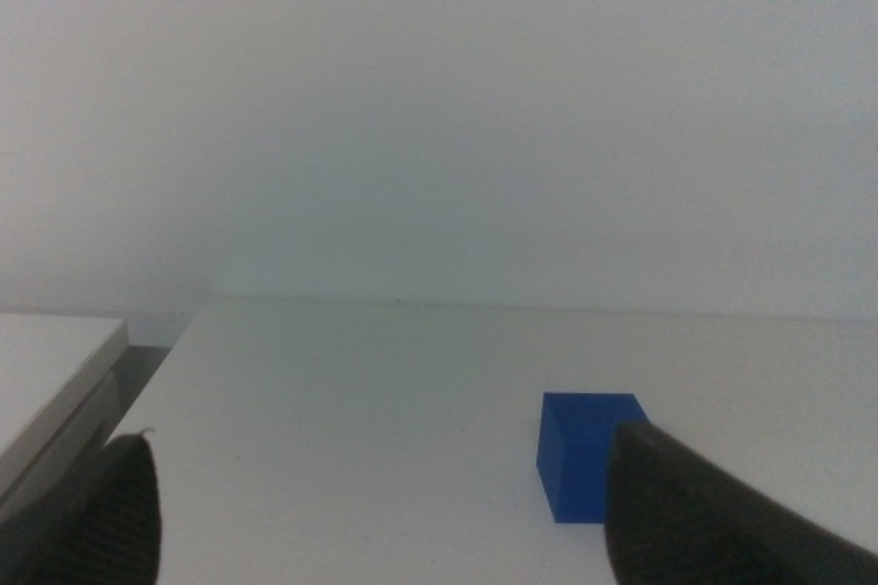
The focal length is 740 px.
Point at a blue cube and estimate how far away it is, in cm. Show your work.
Location: (582, 416)
Opposite edges: (591, 394), (591, 522)
Size in pixels = 522 - 394 = 128 px
Real size ≈ 7.0 cm
Distance from the camera = focal length * real size / size in pixels = 740 * 7.0 / 128 = 40.5 cm
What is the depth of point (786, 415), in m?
0.493
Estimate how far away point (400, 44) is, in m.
0.566
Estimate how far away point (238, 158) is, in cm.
61.3
